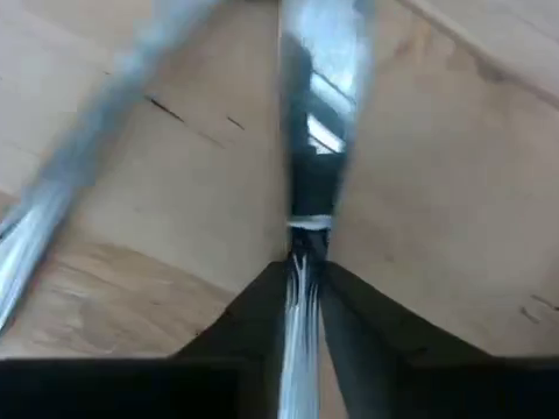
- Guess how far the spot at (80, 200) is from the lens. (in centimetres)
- 9.7cm
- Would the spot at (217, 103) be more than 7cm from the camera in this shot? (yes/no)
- yes
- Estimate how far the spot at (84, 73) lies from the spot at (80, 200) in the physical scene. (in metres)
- 0.032m
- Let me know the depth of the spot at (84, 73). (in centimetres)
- 8.9cm
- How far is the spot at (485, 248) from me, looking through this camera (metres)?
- 0.112m
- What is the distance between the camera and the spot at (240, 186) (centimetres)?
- 10.0cm
